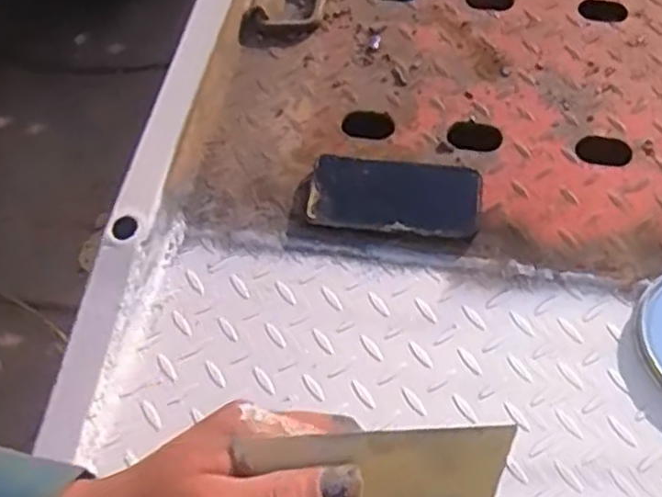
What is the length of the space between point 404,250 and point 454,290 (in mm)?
59

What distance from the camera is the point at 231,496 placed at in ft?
1.095

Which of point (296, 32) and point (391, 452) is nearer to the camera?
point (391, 452)

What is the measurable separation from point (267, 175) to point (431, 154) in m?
0.166

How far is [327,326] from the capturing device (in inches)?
25.22

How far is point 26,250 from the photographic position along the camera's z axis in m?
1.819

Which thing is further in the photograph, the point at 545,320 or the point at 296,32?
the point at 296,32

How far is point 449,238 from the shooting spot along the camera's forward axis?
665 mm

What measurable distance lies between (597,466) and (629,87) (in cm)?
39.2

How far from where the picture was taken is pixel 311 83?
770mm

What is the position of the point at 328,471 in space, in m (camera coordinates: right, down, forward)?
(-0.001, 0.103, 0.347)

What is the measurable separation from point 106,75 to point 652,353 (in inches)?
75.87

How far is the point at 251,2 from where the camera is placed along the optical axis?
817mm

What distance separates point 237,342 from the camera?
0.643 meters

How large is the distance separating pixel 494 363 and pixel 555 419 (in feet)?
0.215

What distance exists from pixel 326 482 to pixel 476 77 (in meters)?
0.529

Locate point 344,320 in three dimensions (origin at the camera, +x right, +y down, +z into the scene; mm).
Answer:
(13, 62, 641)

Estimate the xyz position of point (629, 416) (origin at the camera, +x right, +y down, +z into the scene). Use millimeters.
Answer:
(242, 136, 580)

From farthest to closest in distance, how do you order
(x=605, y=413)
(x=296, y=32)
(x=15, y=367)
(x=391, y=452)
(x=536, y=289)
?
(x=15, y=367)
(x=296, y=32)
(x=536, y=289)
(x=605, y=413)
(x=391, y=452)

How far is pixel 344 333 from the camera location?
63.6 centimetres

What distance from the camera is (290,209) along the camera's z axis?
704 millimetres

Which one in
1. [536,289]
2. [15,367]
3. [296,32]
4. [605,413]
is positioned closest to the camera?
[605,413]

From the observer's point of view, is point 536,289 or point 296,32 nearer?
point 536,289
